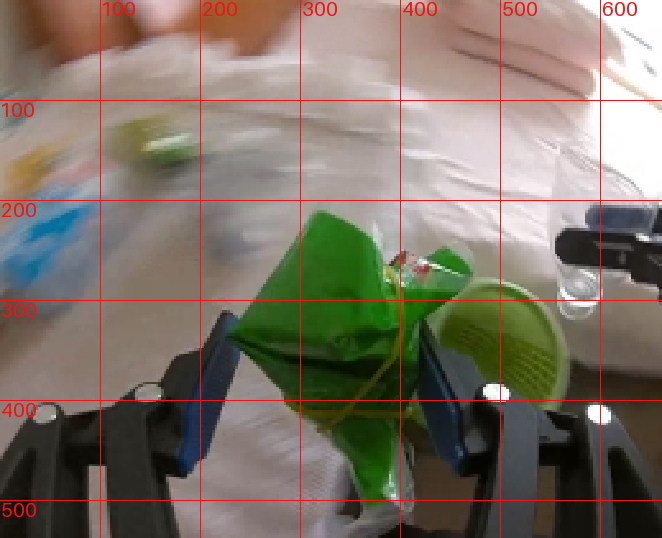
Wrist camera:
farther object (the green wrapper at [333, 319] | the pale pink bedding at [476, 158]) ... the pale pink bedding
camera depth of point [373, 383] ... 98 mm
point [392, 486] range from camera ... 104 mm
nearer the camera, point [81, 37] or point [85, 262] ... point [85, 262]
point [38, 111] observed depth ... 331 mm
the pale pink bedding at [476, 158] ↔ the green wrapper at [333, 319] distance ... 817 mm
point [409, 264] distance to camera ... 105 mm
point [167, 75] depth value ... 324 mm
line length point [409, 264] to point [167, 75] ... 357 mm
